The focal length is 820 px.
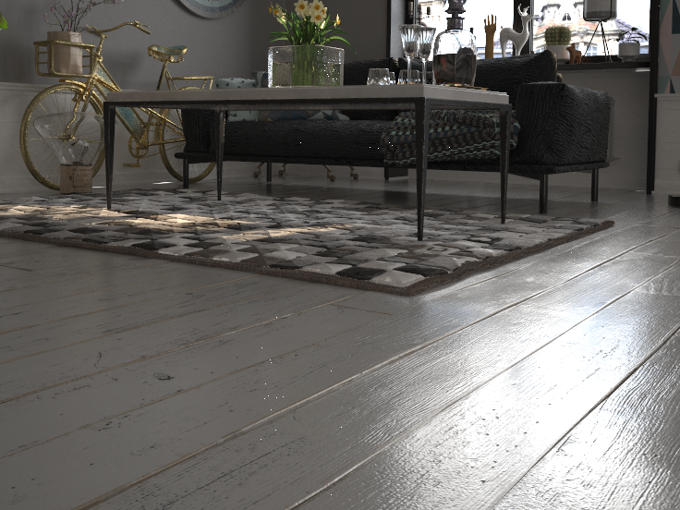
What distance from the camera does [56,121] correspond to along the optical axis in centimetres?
398

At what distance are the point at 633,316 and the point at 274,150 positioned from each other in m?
2.90

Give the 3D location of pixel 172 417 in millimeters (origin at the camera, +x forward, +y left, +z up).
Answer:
(1045, 211, -202)

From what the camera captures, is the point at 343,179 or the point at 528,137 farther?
the point at 343,179

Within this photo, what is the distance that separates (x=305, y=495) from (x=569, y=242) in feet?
6.85

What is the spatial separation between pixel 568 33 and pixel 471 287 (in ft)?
12.5

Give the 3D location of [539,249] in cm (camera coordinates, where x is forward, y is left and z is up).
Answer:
(252, -60, 2)

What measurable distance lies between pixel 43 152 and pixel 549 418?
4017mm

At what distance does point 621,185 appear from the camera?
5361 mm

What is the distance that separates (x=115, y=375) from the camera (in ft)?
3.96

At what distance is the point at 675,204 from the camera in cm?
410

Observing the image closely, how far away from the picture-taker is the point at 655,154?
4958 millimetres

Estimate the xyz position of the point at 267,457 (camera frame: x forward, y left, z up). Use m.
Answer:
(0.94, 0.08, -0.22)

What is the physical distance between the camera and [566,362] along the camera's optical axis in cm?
135

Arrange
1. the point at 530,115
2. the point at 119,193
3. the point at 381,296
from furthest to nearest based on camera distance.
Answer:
the point at 119,193
the point at 530,115
the point at 381,296

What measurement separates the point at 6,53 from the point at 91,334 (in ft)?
11.0

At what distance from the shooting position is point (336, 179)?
5866 millimetres

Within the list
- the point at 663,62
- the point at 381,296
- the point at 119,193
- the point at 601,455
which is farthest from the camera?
the point at 663,62

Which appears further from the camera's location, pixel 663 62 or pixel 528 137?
pixel 663 62

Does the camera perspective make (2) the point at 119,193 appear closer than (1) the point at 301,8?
No

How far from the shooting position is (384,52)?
5840 millimetres

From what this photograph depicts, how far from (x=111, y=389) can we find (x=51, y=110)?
3.77m

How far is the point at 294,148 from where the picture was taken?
14.0 feet
